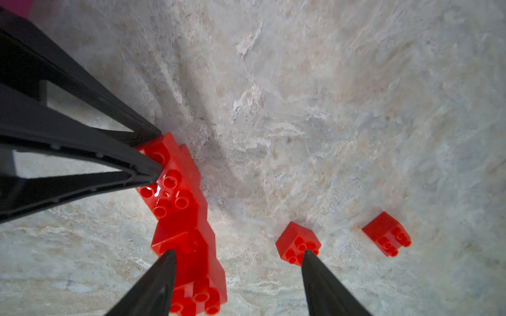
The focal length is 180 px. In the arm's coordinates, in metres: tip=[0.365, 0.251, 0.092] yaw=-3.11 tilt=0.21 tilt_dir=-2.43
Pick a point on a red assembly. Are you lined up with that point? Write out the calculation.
Red assembly: pixel (174, 199)
Where the gripper would land: (230, 187)
Error right in the picture ≈ -0.041 m
Error up in the picture ≈ 0.015 m (as if seen from straight overhead; perspective puts the point's pixel below the landing spot)
Picture right, in the arm's axes = (cos(yaw), sin(yaw)) = (cos(-3.11), sin(-3.11)) = (-1.000, -0.032)
Picture up, in the arm's axes = (-sin(yaw), cos(yaw)) = (0.032, -1.000)
Move = error right × picture right + error up × picture up = -0.041 × (-1.000, -0.032) + 0.015 × (0.032, -1.000) = (0.041, -0.014) m
New position = tip + move = (0.365, 0.251) + (0.041, -0.014) = (0.406, 0.237) m
Distance to move = √(0.041² + (-0.014)²) = 0.043 m
Lined up (within 0.02 m)? 0.043 ≥ 0.02, so no
